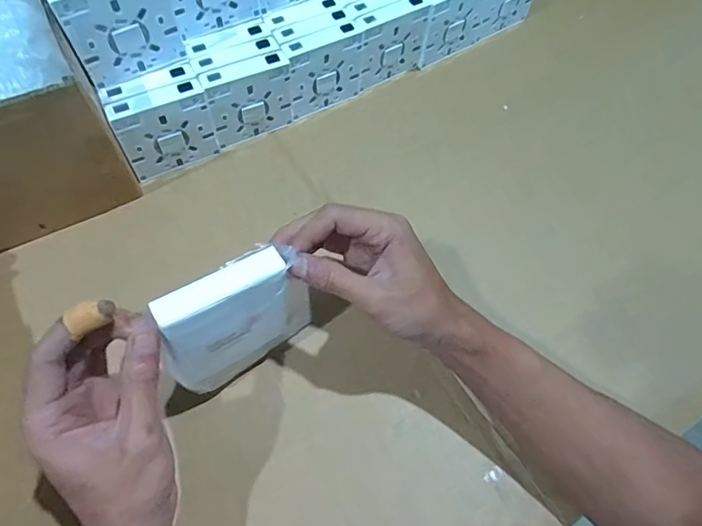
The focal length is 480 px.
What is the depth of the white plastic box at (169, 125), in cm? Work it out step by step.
Edge pixels: (120, 147), (211, 112)
Physical size ≈ 9.5 cm
Apparent size = sqrt((211 - 120)^2 + (147 - 112)^2) = 97 px
Distance from the camera = focal length * physical size / apparent size = 480 * 9.5 / 97 = 47.0 cm
